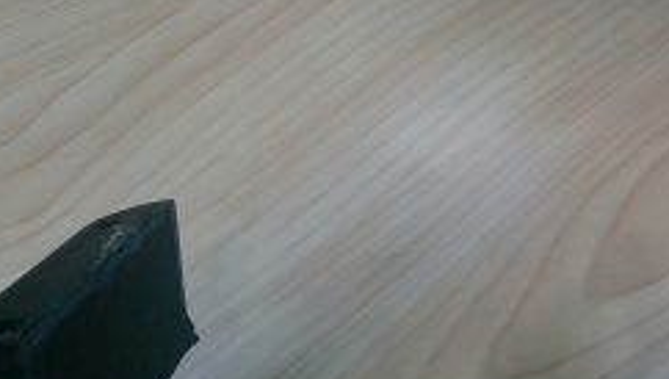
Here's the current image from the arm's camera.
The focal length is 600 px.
**I'd like the distance from the camera to point 269,1.**
0.176 m

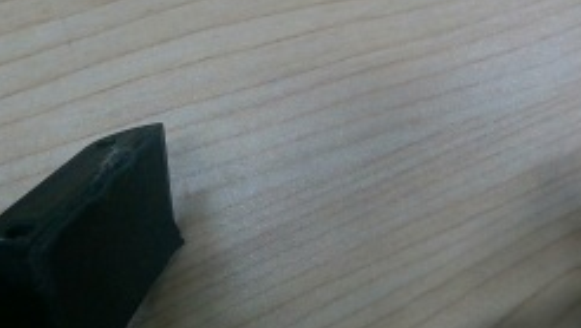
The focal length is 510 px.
**I'd like the distance from the camera to point 393,281.**
0.096 m

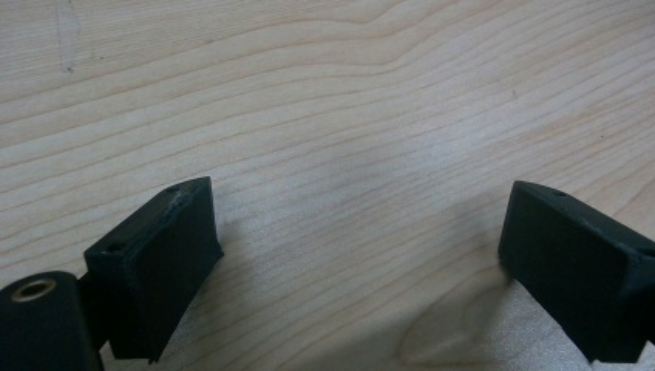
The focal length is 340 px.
**I'd like the distance from the camera to point 323,98.**
0.126 m

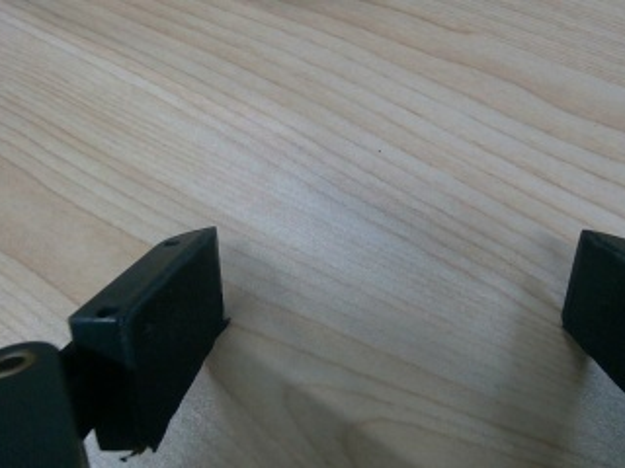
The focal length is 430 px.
**I'd like the distance from the camera to point 569,272.**
0.100 m

